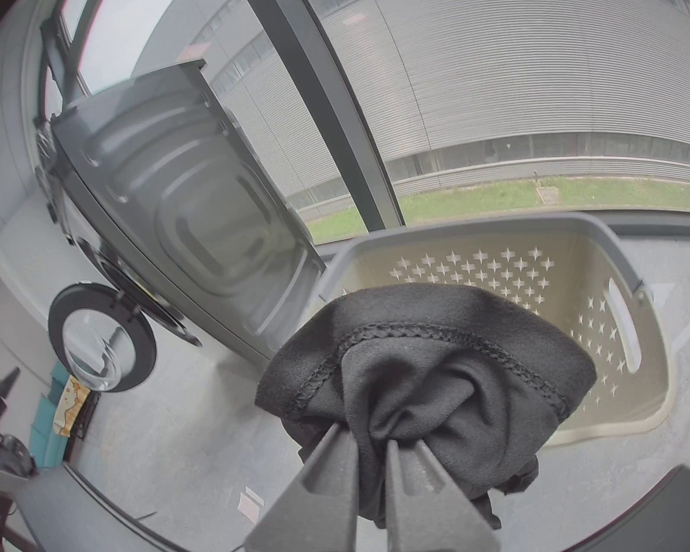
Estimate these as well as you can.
Are the camera and the basket near (555,306) separated by more than 100 mm? True or false?
True.
In this picture, how far from the camera is the point at (340,269) (mm)? Digits only.
343
What's the straight distance from the basket near (555,306) over to the point at (244,304) (mm)? Digits only.
595
Which is nearer to the camera, would you say: the point at (201,237) or the point at (174,302)?
point at (174,302)
Estimate how far from the lens the point at (244,304) is. (Unit: mm) Digits only.
475
Tell me the distance between the camera and the point at (191,461). (Unit: mm) Digits only.
587
What distance separates the point at (174,302) from the point at (299,355) (mm)? Digits only.
402
